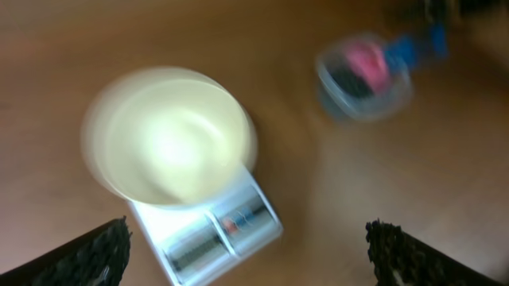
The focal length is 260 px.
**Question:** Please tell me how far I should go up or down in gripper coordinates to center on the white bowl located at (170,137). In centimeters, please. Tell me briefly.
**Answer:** Move the gripper 7.2 cm down.

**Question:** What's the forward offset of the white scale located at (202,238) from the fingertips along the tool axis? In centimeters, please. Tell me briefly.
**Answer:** About 16.5 cm.

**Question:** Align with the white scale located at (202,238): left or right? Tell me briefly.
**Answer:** Pretty sure it's left.

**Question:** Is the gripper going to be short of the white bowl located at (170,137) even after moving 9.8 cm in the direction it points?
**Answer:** Yes

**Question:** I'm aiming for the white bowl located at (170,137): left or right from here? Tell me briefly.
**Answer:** It's left for the white bowl located at (170,137).

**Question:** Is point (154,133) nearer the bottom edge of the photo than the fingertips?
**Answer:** No.

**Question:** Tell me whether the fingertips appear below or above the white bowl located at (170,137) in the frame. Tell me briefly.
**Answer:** In the frame, the fingertips are below the white bowl located at (170,137).

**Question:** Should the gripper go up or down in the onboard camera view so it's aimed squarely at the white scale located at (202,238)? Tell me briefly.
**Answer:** The gripper should go down.

